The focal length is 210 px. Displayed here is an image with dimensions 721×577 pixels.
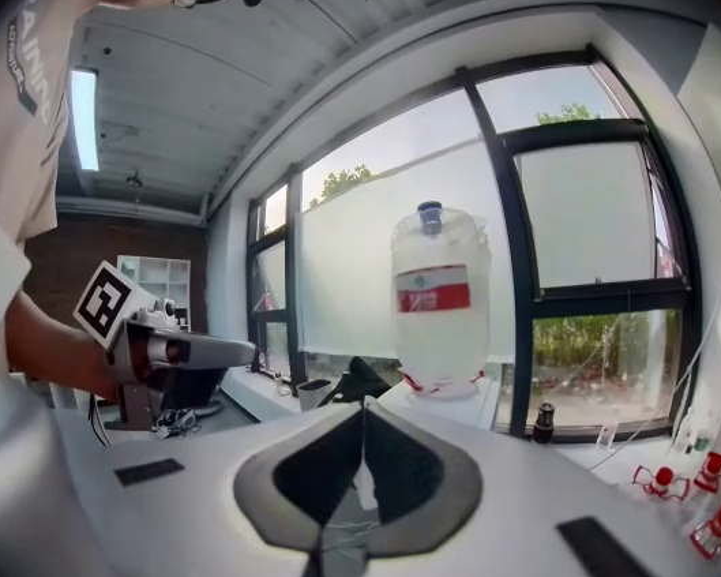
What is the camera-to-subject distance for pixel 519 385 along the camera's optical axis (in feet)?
2.383

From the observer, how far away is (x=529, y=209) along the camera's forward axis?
80.8cm

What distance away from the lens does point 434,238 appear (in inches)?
17.88

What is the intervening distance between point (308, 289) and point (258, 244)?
42.91 inches

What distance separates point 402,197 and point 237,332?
227.1 cm

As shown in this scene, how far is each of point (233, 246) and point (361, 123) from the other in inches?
77.06

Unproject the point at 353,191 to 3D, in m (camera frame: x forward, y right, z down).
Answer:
(1.536, -0.056, -0.758)

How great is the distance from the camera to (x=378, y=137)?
4.702 feet

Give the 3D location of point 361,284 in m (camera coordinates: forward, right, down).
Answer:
(1.438, 0.009, -0.029)

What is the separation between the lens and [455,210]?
18.46 inches

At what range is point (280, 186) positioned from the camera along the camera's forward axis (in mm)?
2233

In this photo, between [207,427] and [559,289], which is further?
[207,427]

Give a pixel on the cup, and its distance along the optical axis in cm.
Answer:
(544, 424), 58.3 cm

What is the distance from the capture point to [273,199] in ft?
7.834

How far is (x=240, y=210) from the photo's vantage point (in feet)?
7.885

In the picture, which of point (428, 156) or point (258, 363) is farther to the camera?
point (258, 363)

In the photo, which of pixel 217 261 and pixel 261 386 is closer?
pixel 261 386

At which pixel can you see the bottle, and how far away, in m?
[436,313], 0.435 m

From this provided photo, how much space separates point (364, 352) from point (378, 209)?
100.9 cm
